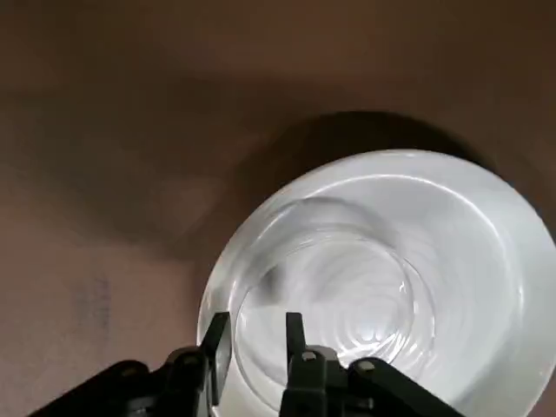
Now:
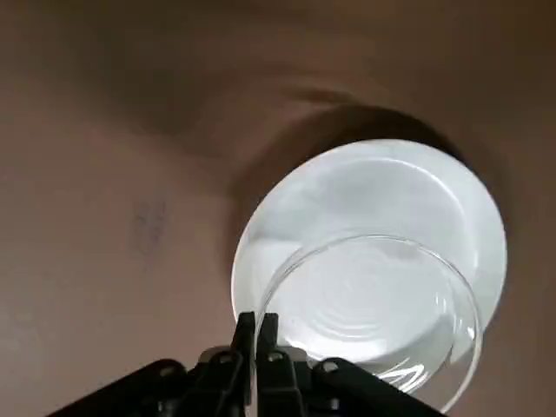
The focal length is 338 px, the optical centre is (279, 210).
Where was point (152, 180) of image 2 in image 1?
[83, 254]
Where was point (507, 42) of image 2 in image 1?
out of view
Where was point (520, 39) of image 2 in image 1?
out of view
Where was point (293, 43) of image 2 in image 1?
[221, 58]
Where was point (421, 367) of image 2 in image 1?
out of view
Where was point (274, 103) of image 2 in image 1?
[212, 136]
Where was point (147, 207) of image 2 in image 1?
[84, 286]
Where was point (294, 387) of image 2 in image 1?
on the gripper
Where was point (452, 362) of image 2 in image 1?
out of view
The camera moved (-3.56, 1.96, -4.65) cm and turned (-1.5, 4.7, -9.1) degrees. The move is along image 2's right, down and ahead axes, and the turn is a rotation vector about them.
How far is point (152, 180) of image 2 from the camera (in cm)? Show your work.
Match in image 1: (83, 254)
Lens distortion: small
With the camera's turn undone = (83, 254) rotated by (1.5, -4.7, 9.1) degrees = (40, 212)
Shift in x = 40 - 152 = -112 px
Pixels from centre = 40 - 279 = -239 px
Depth = (focal length · move right - pixels from centre · move ahead) / shift = (338 · (-3.56) - (-239) · (-4.65)) / (-112) = (-1203.28 - 1111.35) / (-112) = -2314.63 / (-112) = 20.7 cm
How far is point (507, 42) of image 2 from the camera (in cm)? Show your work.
Match in image 1: out of view, so can't triangulate
Estimated depth ≈ 21.2 cm
